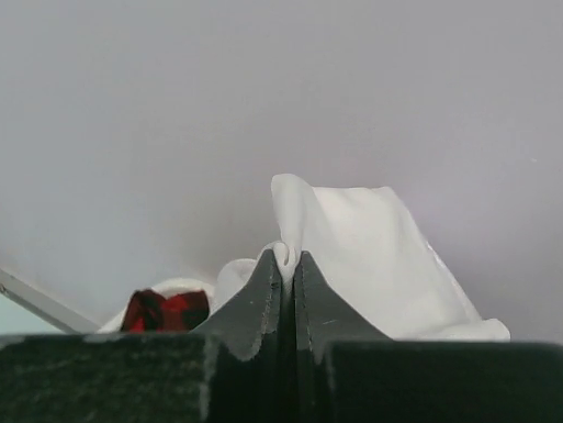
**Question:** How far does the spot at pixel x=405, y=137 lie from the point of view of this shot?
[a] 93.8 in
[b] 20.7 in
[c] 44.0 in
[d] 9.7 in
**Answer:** [d] 9.7 in

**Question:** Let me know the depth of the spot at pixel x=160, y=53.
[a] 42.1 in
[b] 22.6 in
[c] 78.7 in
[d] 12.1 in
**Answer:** [d] 12.1 in

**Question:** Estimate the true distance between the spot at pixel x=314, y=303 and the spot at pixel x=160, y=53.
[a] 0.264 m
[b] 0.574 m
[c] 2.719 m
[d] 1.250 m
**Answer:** [a] 0.264 m

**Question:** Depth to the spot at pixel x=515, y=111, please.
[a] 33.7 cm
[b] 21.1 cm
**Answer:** [b] 21.1 cm

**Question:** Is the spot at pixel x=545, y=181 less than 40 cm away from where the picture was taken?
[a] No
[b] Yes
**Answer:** [b] Yes

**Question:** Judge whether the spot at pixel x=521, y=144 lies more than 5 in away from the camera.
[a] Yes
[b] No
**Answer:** [a] Yes

